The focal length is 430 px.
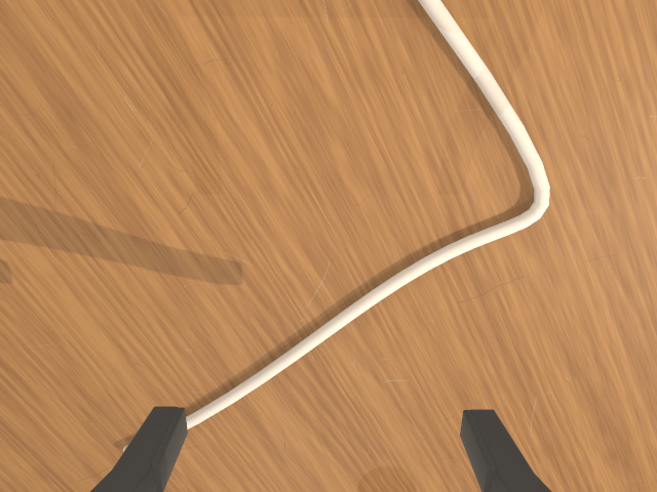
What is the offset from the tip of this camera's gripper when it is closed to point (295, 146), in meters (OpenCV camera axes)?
(-0.013, -0.102, 0.042)

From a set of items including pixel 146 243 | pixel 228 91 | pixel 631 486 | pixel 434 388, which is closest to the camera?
pixel 228 91

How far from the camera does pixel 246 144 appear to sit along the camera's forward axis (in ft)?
0.61

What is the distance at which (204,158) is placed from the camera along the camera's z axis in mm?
187

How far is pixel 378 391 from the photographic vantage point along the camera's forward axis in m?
0.23

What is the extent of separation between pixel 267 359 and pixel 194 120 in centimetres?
12.1

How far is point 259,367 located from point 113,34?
0.16 metres

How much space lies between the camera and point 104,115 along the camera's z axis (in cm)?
18.0

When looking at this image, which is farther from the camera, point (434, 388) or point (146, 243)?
point (434, 388)

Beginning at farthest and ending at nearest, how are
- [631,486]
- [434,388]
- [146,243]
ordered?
1. [631,486]
2. [434,388]
3. [146,243]

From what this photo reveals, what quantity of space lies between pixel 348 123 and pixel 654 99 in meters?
0.13

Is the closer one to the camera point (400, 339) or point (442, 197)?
point (442, 197)

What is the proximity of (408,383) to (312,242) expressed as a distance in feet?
0.31

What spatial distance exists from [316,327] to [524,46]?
0.505ft

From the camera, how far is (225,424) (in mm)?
236

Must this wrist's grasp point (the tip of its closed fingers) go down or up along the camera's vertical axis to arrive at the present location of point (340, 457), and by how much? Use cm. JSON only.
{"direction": "down", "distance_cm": 6.2}

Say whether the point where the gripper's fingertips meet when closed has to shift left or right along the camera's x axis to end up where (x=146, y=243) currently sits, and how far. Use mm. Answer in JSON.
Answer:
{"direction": "left", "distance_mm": 83}

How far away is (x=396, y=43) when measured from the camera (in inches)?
6.76

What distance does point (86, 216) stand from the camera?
19.5cm

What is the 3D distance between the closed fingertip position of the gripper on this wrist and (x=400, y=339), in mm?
85

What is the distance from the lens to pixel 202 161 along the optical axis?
18.7 cm

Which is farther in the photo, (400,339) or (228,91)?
(400,339)

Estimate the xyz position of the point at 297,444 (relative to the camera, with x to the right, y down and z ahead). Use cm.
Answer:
(-1.8, 11.2, 24.1)

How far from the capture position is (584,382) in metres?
0.23

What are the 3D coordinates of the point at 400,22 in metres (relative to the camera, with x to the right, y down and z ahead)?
(0.028, -0.088, 0.169)

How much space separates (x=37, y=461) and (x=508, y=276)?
0.28 m

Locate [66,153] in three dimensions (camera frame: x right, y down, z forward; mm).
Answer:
(-113, -40, 185)
